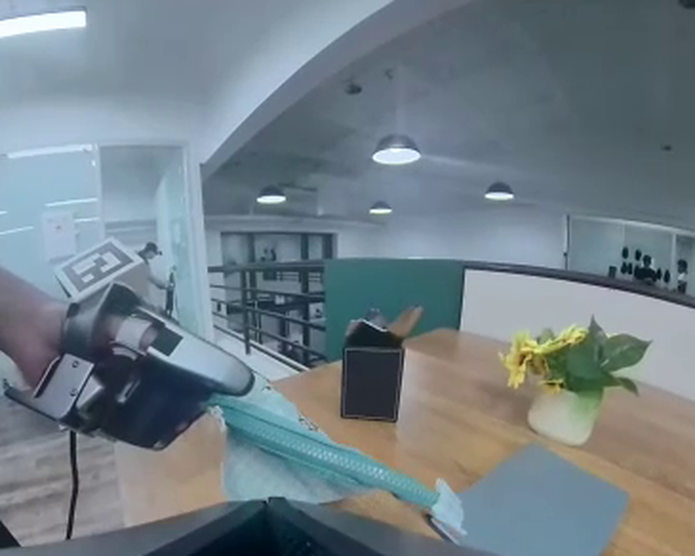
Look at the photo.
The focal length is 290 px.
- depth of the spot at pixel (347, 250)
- 5.91 m
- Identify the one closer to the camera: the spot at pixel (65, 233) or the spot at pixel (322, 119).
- The spot at pixel (65, 233)
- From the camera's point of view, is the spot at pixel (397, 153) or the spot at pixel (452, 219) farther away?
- The spot at pixel (452, 219)
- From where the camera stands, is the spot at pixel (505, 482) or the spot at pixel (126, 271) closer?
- The spot at pixel (126, 271)
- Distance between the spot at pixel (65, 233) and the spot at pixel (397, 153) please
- 3.45 m
